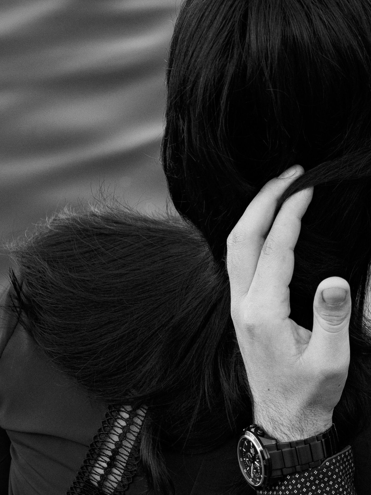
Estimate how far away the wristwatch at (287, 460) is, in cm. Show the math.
Opposite edges: (237, 451), (336, 451)
Actual size: about 6.8 cm
Apparent size = 336 - 237 = 99 px
Focal length: about 1940 px
Depth = focal length * actual size / apparent size = 1940 * 6.8 / 99 = 133.3 cm
